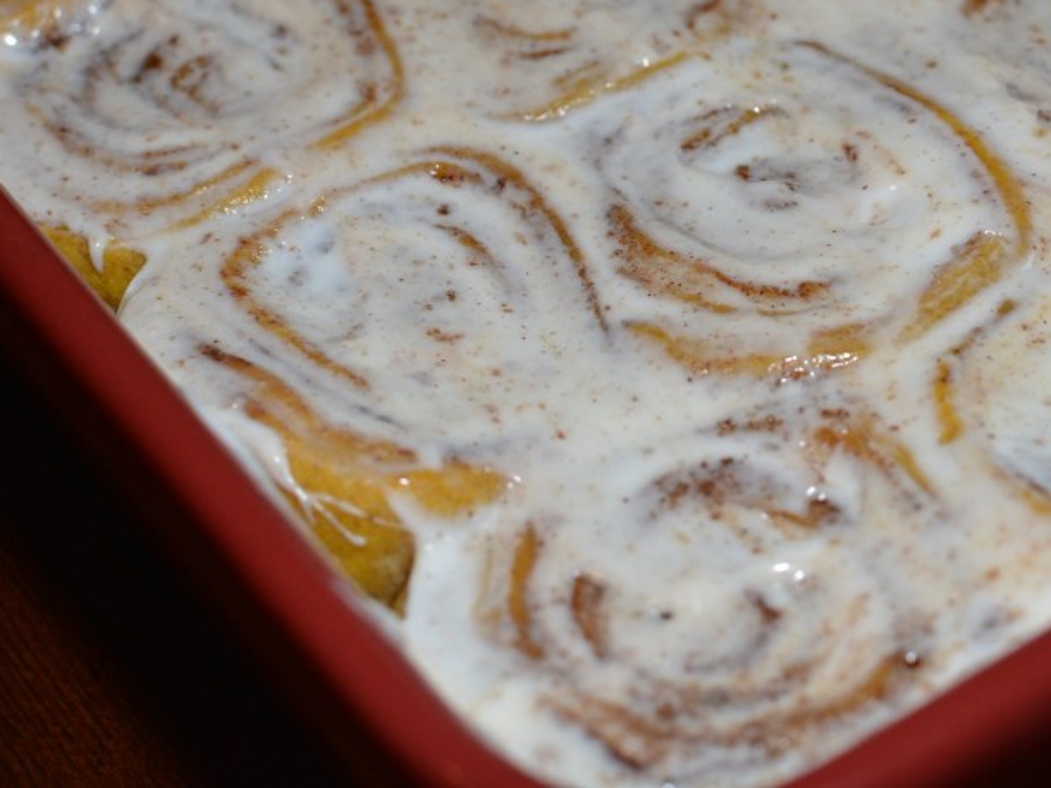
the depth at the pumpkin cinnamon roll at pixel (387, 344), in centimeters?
The camera is 45.6 centimeters from the pumpkin cinnamon roll at pixel (387, 344).
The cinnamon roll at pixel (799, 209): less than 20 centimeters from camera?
no
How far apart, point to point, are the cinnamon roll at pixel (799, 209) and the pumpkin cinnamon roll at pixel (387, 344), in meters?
roughly 0.070 meters
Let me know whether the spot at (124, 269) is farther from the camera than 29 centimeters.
yes
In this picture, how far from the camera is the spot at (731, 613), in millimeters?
About 418 millimeters from the camera.
